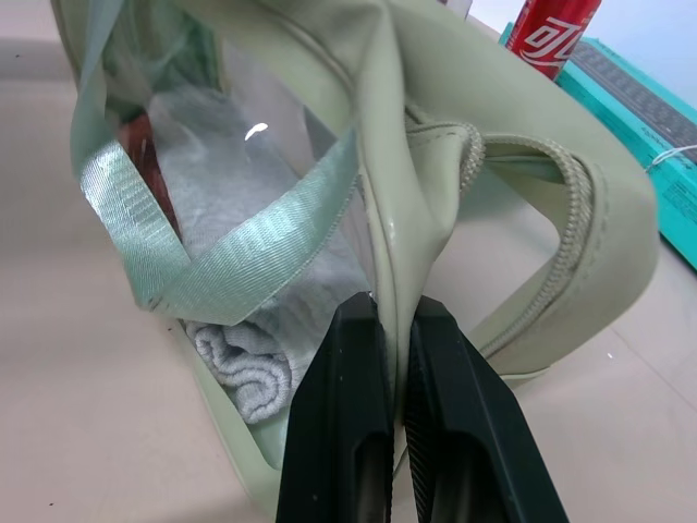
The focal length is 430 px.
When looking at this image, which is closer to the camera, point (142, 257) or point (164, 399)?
point (142, 257)

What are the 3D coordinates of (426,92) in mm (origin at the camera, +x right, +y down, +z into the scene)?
(20, -42, 108)

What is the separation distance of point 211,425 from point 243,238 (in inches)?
3.91

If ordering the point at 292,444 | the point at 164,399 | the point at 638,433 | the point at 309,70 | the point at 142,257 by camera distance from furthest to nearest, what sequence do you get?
the point at 638,433, the point at 164,399, the point at 142,257, the point at 309,70, the point at 292,444

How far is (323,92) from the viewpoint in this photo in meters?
0.119

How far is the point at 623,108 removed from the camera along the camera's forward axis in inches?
16.45

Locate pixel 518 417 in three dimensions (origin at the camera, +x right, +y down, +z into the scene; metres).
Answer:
(0.025, 0.023, 0.063)

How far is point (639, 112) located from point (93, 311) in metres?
0.491

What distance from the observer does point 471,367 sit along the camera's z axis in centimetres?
6.7

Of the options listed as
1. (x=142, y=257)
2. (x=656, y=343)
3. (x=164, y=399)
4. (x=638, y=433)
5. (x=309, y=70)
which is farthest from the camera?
(x=656, y=343)

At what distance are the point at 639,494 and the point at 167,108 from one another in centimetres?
29.5

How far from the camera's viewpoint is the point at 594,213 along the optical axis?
0.079 meters

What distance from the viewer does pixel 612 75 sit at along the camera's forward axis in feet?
1.586

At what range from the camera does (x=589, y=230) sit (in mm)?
79

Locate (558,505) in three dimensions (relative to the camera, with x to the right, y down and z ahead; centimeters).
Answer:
(2.6, 3.0, 5.3)

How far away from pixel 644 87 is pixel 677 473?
0.441m

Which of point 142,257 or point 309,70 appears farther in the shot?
point 142,257

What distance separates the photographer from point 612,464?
21.3 centimetres

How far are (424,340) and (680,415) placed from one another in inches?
10.14

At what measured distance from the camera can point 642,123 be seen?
40.2cm

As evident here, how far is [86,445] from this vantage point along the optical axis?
0.164 metres

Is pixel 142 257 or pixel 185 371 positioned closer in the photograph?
pixel 142 257

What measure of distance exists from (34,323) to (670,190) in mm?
444
